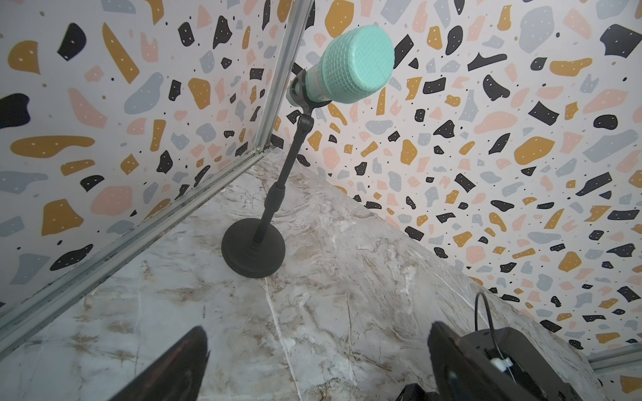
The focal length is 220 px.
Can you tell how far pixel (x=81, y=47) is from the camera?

Roughly 21.4 cm

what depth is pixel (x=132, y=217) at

Roughly 38.2 cm

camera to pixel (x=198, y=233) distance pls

Roughly 39.1 cm

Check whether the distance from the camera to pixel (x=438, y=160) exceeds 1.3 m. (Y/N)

N

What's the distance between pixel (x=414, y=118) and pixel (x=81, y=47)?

Roughly 56.2 cm

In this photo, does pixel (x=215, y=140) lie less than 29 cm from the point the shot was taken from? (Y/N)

N

